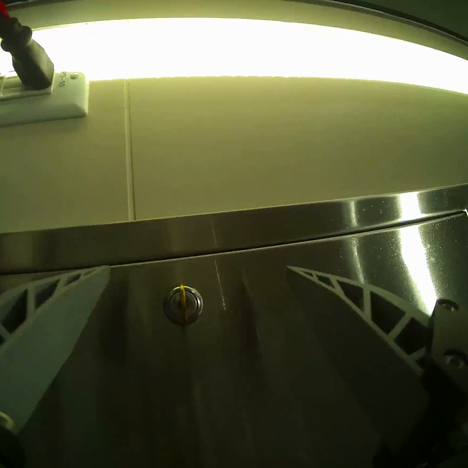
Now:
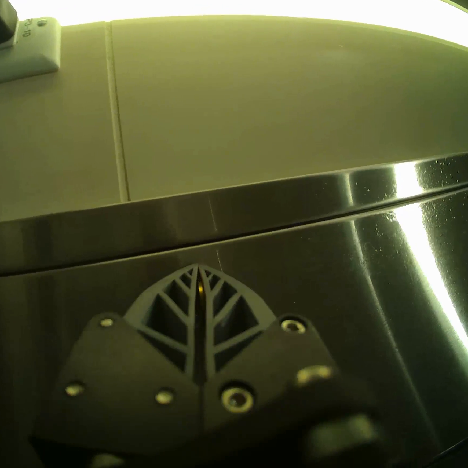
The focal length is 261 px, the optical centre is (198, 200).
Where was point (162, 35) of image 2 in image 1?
[169, 92]
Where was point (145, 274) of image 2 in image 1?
[143, 278]
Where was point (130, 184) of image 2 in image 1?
[137, 207]
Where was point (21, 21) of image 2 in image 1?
[57, 73]
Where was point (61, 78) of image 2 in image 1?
[88, 122]
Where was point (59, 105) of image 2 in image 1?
[85, 143]
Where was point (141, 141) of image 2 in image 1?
[147, 174]
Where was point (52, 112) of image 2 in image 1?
[80, 149]
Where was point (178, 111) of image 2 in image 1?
[178, 153]
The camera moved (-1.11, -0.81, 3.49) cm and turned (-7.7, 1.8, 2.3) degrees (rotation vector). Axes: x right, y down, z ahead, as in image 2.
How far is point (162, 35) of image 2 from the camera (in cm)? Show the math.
Same point in image 1: (169, 92)
Lens distortion: too large to triangulate
Depth by eye: about 15.6 cm
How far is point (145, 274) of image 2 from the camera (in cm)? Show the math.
Same point in image 1: (143, 278)
Lens distortion: small
Corrected for the turn = (143, 278) rotated by (7.7, -1.8, -2.3) degrees = (139, 244)
Disparity in y = 244 - 274 = -30 px
Pixels from centre = 244 - 200 = 44 px
Depth = (focal length * move down - pixels from centre * move ahead) / disparity = (261 * (-0.81) - 44 * 3.49) / (-30) = (-211.41 - 153.56) / (-30) = -364.97 / (-30) = 12.2 cm
